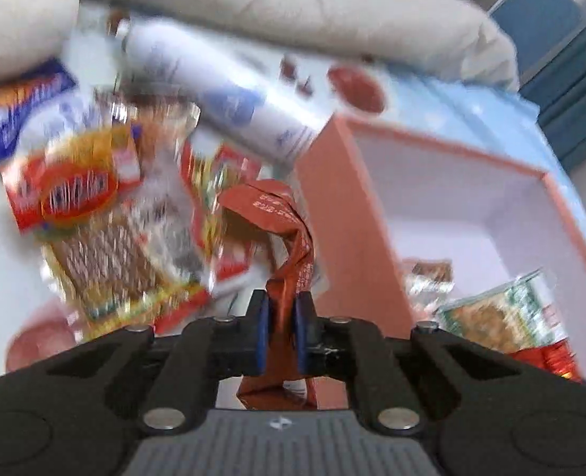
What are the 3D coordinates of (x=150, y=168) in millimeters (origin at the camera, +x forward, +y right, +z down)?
(263, -99, -48)

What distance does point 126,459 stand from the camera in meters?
0.050

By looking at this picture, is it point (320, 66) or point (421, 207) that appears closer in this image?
point (421, 207)

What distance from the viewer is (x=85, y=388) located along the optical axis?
0.212 feet

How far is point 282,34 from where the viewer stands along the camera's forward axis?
43.2cm

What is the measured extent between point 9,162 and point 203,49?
0.624 feet

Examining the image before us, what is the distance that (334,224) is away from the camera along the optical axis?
0.244 m

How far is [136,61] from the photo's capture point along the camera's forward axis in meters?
0.303

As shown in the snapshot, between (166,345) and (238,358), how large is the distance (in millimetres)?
18

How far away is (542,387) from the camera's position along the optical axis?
6.4cm

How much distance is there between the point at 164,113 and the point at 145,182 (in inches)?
2.55

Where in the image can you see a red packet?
(289,236)

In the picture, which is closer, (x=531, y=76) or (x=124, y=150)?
(x=124, y=150)

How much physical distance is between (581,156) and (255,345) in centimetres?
257.1

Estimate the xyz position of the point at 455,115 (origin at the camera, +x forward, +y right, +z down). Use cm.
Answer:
(60.5, 27.2, -20.0)

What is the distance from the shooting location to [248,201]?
0.585ft

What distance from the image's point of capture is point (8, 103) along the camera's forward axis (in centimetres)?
22.6

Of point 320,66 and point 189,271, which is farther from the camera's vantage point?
point 320,66

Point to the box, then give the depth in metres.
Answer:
(339, 215), 0.239 metres
